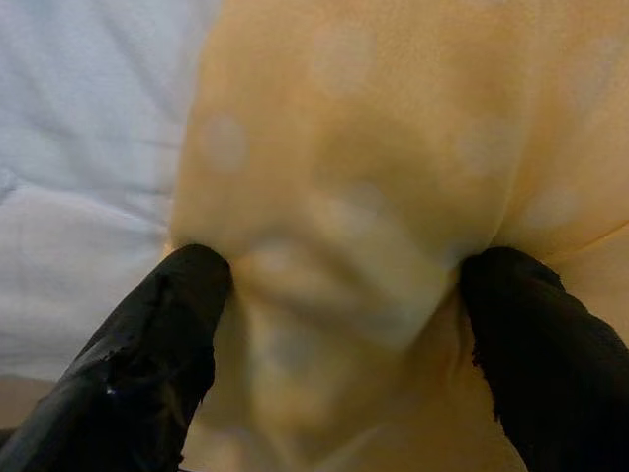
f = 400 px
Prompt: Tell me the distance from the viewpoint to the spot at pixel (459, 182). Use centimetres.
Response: 7.6 centimetres.

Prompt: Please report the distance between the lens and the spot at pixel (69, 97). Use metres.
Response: The camera is 0.092 metres from the spot at pixel (69, 97).

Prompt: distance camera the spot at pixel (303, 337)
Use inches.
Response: Estimated at 3.8 inches.

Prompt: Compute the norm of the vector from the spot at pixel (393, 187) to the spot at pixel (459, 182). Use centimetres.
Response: Around 1.3 centimetres, point to point.

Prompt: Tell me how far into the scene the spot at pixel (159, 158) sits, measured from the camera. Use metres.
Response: About 0.092 metres from the camera.

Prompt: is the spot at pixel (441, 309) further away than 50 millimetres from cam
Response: Yes.

